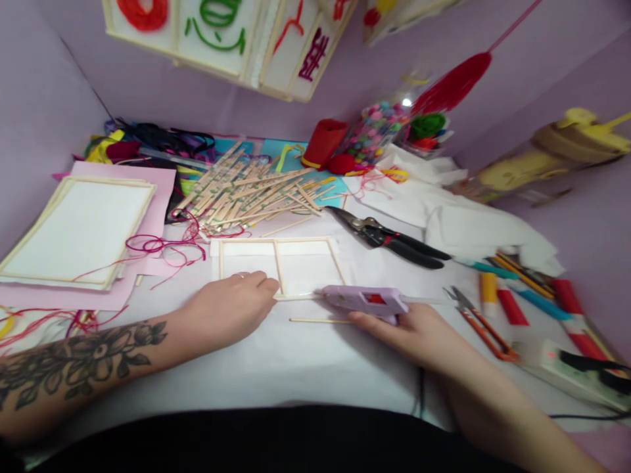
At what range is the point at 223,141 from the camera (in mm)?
398

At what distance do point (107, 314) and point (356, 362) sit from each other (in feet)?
1.00

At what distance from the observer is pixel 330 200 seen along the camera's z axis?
40.7 centimetres

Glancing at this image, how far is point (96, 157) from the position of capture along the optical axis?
0.27 m

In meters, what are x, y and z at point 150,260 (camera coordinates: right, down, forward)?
(-0.223, 0.044, 0.235)

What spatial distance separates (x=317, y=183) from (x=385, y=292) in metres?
0.28

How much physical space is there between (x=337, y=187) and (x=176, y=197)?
0.30 meters

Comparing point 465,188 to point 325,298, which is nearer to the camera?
point 325,298

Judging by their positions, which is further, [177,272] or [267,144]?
[267,144]

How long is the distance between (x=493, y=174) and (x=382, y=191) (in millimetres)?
155

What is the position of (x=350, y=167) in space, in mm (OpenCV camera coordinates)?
(63, -180, 441)

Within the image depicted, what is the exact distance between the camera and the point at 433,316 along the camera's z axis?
25.5 centimetres

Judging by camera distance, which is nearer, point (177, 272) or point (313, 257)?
point (177, 272)

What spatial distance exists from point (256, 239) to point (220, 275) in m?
0.09

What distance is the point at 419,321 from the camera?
0.816 ft

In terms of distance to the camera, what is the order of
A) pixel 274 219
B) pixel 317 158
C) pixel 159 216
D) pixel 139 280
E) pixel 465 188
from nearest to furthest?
1. pixel 139 280
2. pixel 159 216
3. pixel 274 219
4. pixel 317 158
5. pixel 465 188

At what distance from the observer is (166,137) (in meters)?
0.36

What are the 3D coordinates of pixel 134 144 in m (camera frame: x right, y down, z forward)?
(-0.312, -0.217, 0.293)

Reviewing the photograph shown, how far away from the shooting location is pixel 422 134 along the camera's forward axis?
0.45 metres

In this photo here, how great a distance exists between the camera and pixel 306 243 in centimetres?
33.2

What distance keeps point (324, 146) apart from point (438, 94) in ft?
0.53

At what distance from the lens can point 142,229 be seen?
0.24m

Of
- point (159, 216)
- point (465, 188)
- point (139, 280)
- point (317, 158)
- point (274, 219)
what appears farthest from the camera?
point (465, 188)
